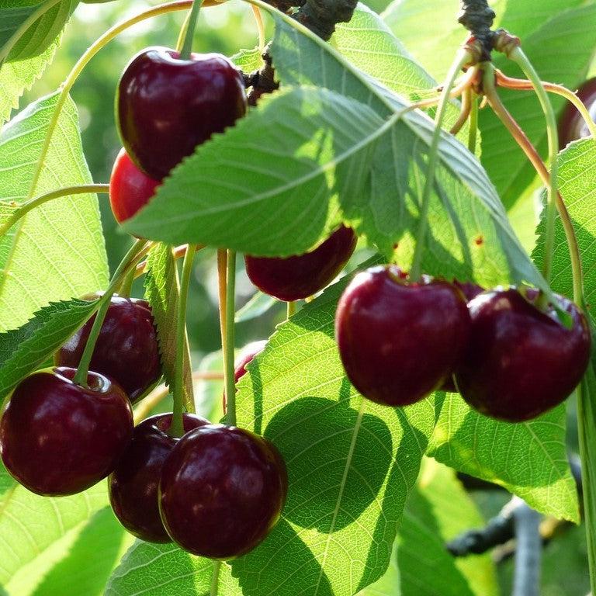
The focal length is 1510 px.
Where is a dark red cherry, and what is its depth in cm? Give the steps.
Position in the image: (399, 334)
Endpoints: (379, 403), (424, 277)
Size in pixels = sqrt((424 - 379)^2 + (403 - 277)^2) = 134 px
True size: about 2.1 cm
Distance from the camera = focal length * true size / size in pixels = 1510 * 2.1 / 134 = 23.7 cm
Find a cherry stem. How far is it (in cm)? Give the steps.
Position in the image: (552, 161)
Endpoints: (517, 46), (545, 305)
Size in pixels = sqrt((545 - 517)^2 + (305 - 46)^2) = 261 px
True size: about 4.8 cm
Distance from the camera = focal length * true size / size in pixels = 1510 * 4.8 / 261 = 27.8 cm
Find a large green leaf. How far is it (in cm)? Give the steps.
Position in the image: (336, 176)
Endpoints: (196, 151), (500, 204)
Size in pixels = sqrt((500 - 196)^2 + (204 - 151)^2) = 309 px
True size: about 5.0 cm
Distance from the camera = focal length * true size / size in pixels = 1510 * 5.0 / 309 = 24.4 cm
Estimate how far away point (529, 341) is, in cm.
24.6
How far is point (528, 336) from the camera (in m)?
0.246
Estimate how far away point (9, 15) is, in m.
0.313
